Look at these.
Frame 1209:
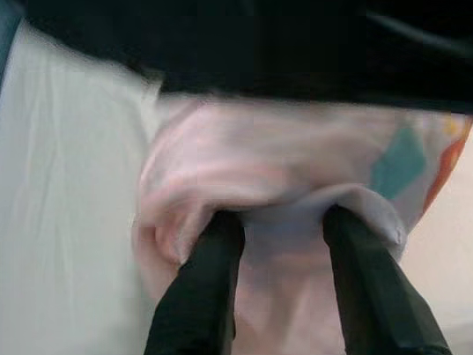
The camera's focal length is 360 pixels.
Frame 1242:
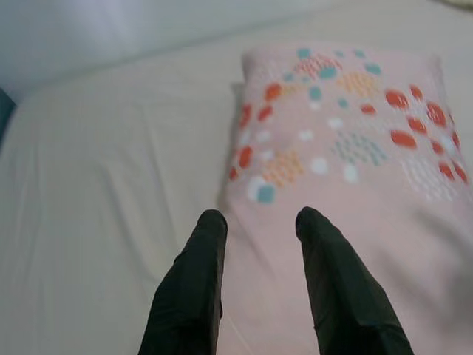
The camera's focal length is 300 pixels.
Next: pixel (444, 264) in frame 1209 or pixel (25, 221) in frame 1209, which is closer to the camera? Should be pixel (444, 264) in frame 1209.
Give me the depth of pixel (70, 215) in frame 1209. Around 523 mm.
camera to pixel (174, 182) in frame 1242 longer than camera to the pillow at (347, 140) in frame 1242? Yes.
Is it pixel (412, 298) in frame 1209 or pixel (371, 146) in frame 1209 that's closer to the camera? Going with pixel (412, 298) in frame 1209.
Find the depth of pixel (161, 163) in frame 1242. Roughly 607 mm from the viewpoint.
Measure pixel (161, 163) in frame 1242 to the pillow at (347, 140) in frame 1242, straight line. I'd say 374 mm.
